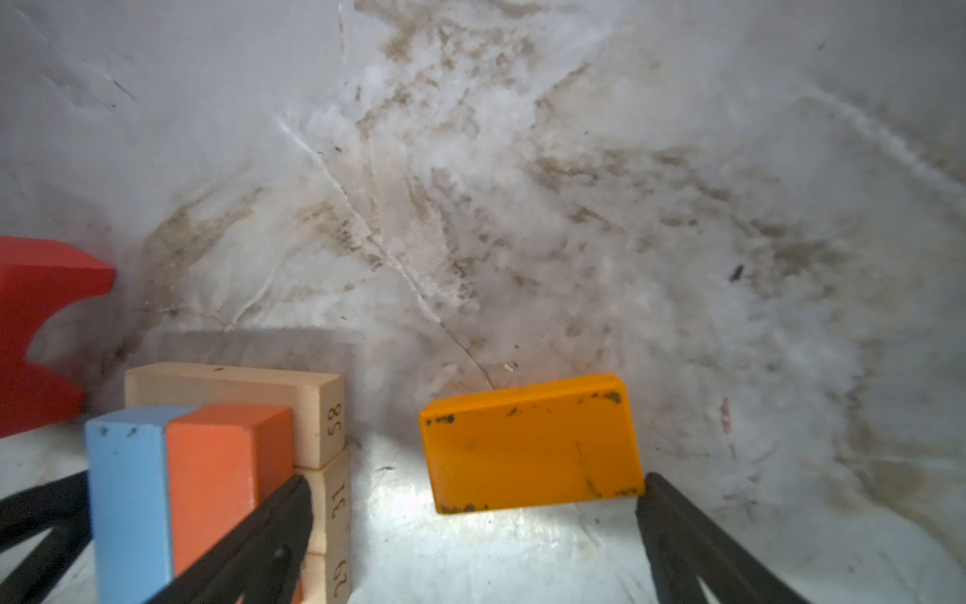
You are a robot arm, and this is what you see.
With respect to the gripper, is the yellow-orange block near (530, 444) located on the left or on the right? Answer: Right, as far as I can tell.
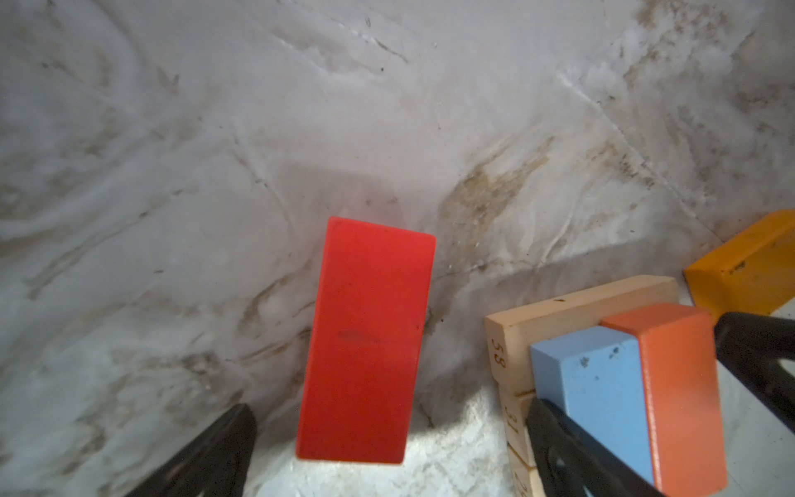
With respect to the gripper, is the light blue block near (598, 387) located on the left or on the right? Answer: Right, as far as I can tell.
